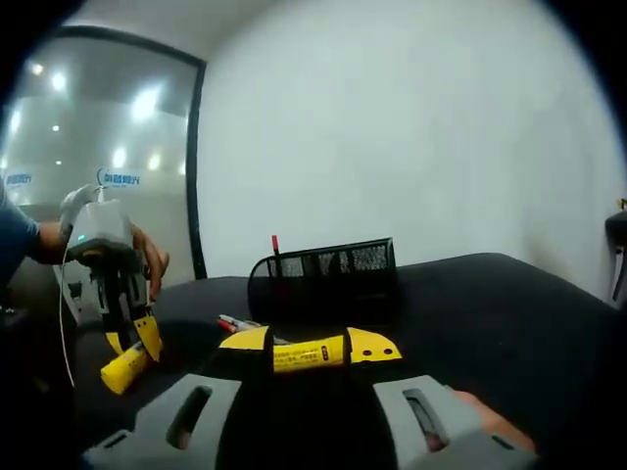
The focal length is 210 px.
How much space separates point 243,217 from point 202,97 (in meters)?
0.93

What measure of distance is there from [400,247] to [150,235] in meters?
1.03

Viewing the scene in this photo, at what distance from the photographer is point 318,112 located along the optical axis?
63.6cm

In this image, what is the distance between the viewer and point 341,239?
633 millimetres

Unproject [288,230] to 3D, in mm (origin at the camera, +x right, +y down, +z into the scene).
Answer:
(-81, -13, 718)

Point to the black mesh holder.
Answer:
[325,275]

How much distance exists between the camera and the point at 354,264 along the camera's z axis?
0.31 m

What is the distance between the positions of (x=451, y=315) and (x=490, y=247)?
407mm

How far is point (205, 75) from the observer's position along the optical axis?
3.238 feet

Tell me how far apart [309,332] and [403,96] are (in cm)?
68.0

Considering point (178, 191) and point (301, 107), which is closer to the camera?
point (301, 107)

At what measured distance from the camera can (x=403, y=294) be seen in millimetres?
319

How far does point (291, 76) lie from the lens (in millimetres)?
678

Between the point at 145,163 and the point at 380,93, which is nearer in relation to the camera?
the point at 380,93

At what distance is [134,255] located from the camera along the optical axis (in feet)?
0.55

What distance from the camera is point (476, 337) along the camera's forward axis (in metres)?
0.13

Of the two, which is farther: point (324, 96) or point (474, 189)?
point (324, 96)

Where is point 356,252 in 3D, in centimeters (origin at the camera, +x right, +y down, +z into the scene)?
(6.8, 2.7, 31.5)
